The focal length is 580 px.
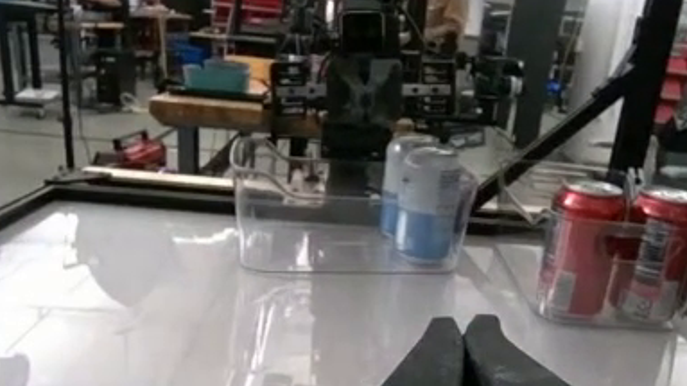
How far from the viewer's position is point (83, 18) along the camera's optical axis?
454.9 centimetres

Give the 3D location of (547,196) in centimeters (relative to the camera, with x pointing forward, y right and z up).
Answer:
(76.3, 27.7, -0.4)

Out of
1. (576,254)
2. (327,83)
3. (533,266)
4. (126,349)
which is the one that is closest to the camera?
(126,349)

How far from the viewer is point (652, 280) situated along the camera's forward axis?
1.674 ft

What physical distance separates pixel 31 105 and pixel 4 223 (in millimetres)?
4806

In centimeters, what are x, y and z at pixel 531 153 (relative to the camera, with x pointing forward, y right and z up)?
(76.3, 25.3, 5.3)

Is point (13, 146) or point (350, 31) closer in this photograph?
point (350, 31)

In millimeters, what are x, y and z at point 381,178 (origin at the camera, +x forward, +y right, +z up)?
(753, 51, 18)

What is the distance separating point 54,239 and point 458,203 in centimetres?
43.3

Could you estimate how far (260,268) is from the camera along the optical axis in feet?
1.99

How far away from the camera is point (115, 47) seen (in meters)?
4.62

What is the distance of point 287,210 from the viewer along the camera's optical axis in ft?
2.29

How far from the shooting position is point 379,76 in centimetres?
56.1

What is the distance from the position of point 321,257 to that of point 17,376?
314mm

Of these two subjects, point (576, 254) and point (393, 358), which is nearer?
point (393, 358)

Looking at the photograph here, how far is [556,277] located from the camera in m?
0.53

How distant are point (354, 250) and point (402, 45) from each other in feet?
0.76

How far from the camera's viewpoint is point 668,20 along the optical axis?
2.283 feet

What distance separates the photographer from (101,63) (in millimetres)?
4561

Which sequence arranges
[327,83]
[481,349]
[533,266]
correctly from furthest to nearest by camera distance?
[533,266] → [327,83] → [481,349]

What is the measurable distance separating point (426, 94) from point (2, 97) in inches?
199.27

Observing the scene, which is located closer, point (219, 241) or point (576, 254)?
point (576, 254)

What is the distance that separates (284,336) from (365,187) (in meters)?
0.32
